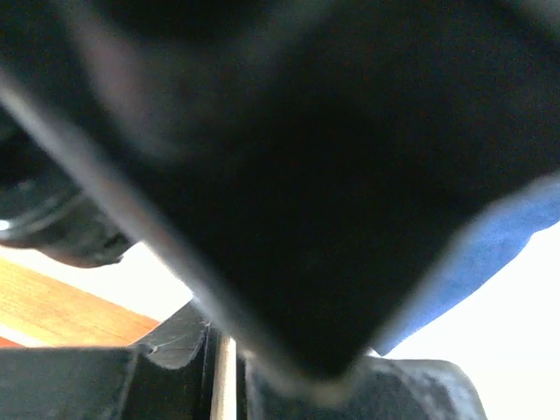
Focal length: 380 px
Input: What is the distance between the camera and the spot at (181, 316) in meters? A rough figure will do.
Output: Around 0.09 m.
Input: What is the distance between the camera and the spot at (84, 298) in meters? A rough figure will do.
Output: Around 0.21 m.
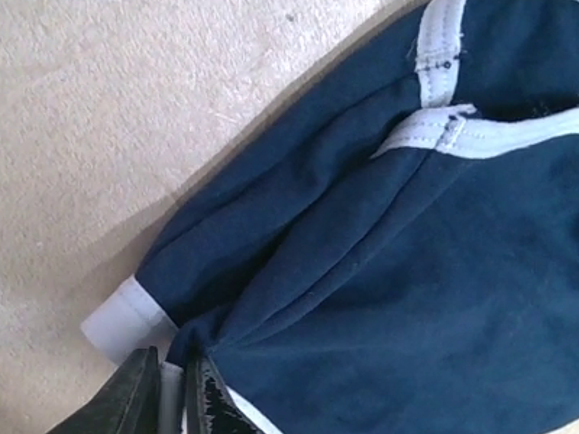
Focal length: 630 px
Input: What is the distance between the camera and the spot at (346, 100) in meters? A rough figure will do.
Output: Around 0.15 m.
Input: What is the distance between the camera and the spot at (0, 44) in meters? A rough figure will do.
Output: Around 0.12 m.
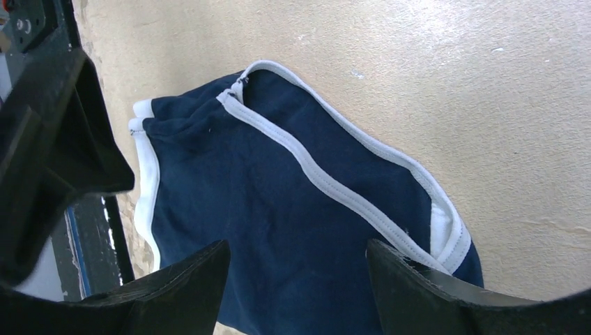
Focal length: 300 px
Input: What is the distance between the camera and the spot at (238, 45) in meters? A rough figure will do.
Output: Around 0.18 m.
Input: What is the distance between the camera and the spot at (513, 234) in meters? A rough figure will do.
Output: Around 0.12 m.
